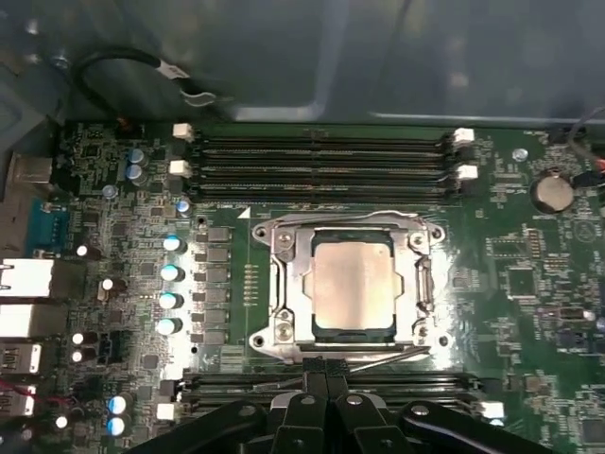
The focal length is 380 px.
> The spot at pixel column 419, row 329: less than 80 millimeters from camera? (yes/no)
no
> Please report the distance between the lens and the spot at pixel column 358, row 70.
The depth is 17.2 centimeters.
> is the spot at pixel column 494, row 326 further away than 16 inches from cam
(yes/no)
no
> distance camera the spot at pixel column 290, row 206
It's roughly 20.6 centimeters from the lens.
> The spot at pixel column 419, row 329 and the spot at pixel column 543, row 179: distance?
I get 11.1 centimeters.
